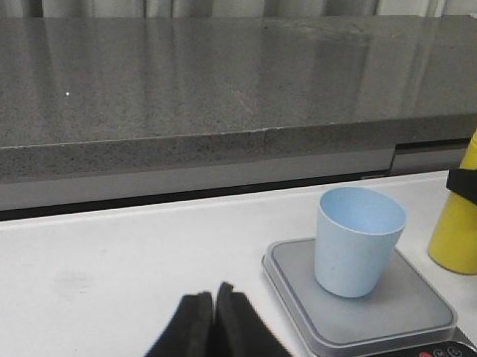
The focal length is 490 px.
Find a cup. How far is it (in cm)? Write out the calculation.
Location: (361, 222)
Edges: (330, 292), (371, 189)
Size in the image = √((371 - 330)² + (292 - 189)²) = 111 px
True size ≈ 10.1 cm
Depth = focal length × true size / size in the image = 490 × 10.1 / 111 = 44.6 cm
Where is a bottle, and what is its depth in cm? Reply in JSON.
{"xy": [465, 237], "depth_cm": 51.8}
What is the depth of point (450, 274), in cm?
53.9
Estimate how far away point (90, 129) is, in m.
0.58
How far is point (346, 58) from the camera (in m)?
0.90
